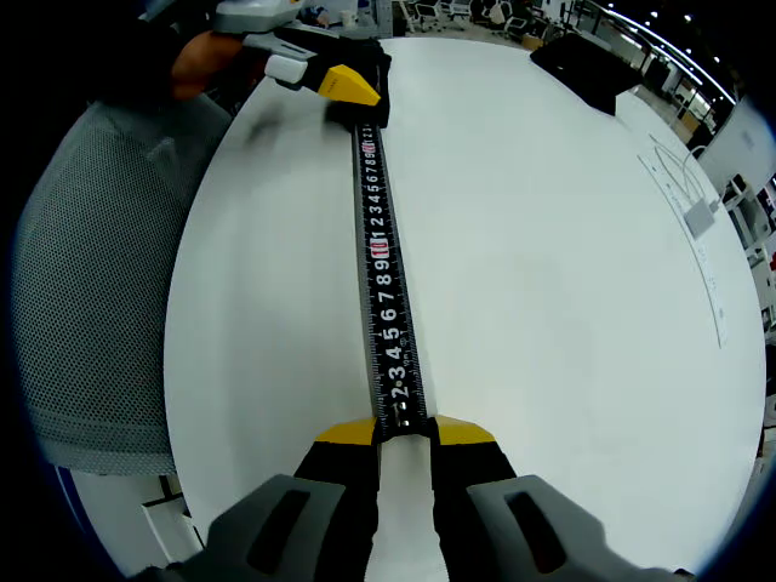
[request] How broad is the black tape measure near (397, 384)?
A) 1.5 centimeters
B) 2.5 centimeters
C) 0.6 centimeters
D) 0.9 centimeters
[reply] B
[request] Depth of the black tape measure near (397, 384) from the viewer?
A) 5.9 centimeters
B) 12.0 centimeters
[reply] B
